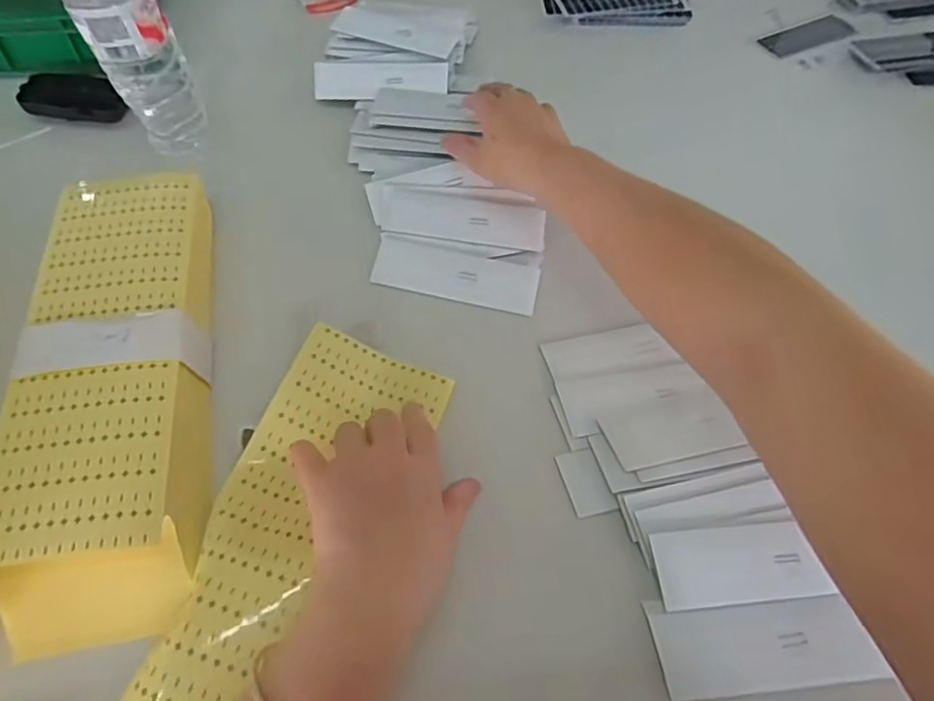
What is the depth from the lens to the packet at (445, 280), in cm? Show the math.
Opposite edges: (375, 255), (538, 288)
Real size parallel to the image plane: about 13.9 cm
Apparent size = sqrt((538 - 375)^2 + (288 - 255)^2) = 166 px
Focal length: about 600 px
Depth = focal length * real size / apparent size = 600 * 13.9 / 166 = 50.2 cm
